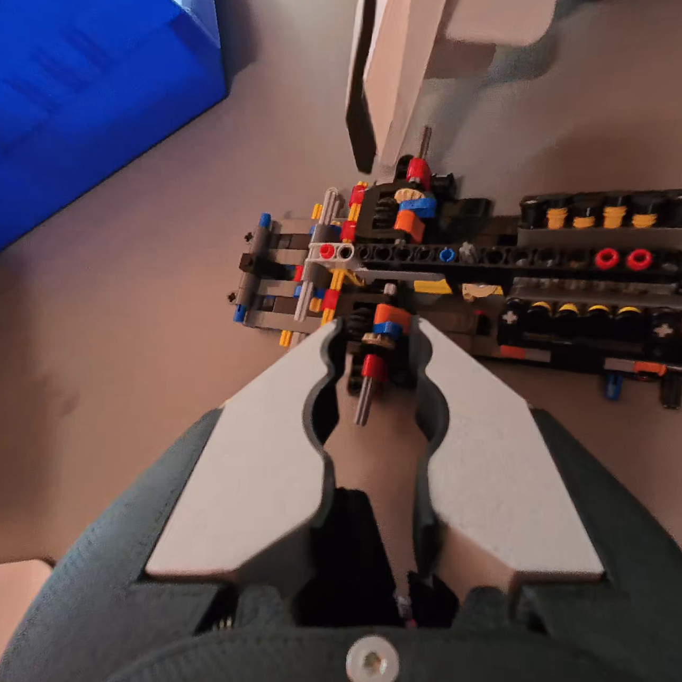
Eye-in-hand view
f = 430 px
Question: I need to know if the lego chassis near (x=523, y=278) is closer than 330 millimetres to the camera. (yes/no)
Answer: Yes.

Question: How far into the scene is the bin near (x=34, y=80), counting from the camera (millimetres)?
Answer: 264 millimetres.

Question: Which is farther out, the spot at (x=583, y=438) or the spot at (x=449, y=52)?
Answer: The spot at (x=449, y=52).

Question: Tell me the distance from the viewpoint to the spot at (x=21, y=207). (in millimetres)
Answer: 346 millimetres.

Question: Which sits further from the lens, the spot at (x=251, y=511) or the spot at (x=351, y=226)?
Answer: The spot at (x=351, y=226).

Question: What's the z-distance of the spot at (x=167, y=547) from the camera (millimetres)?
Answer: 66 millimetres.

